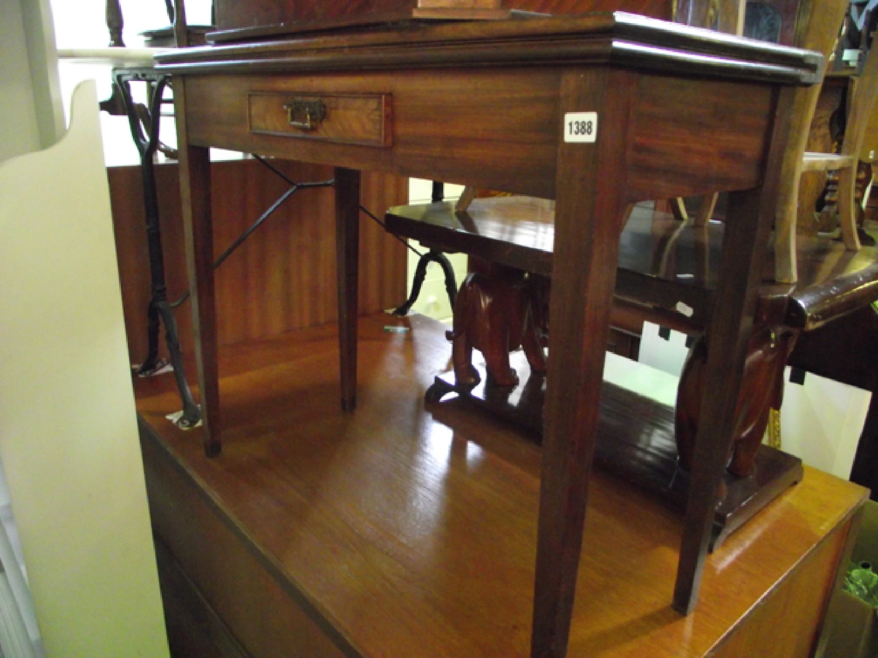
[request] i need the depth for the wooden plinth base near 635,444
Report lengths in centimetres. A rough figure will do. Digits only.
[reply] 172
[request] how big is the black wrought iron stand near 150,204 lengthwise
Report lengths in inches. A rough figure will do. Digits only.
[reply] 30
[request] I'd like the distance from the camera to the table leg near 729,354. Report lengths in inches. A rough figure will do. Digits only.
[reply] 51
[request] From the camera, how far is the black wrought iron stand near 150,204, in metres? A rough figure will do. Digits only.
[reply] 1.88
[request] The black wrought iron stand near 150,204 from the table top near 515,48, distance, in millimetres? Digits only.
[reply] 1098
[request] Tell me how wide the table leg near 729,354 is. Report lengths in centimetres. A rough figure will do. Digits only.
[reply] 5
